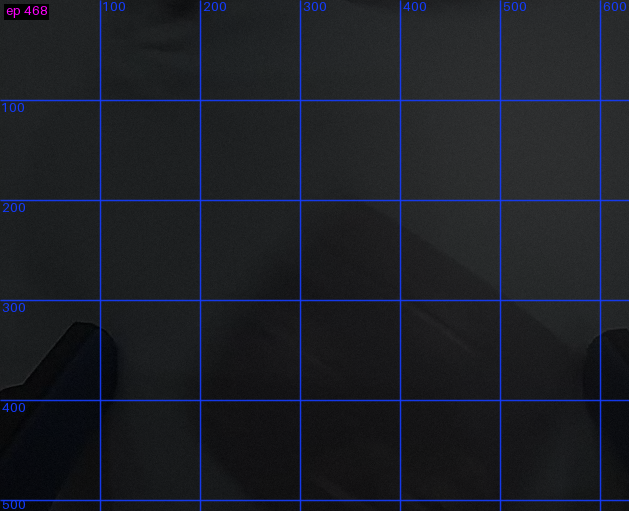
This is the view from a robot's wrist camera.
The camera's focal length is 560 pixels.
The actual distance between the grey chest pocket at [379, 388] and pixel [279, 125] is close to 61 millimeters.
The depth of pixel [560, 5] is 127 millimeters.
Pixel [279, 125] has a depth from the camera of 124 millimeters.
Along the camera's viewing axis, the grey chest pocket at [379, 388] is 108 millimeters out.
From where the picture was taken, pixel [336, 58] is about 127 millimeters away.
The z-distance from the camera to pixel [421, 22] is 129 millimeters.
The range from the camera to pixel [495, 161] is 118 millimeters.
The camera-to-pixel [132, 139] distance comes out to 126 millimeters.
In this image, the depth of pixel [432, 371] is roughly 108 millimeters.
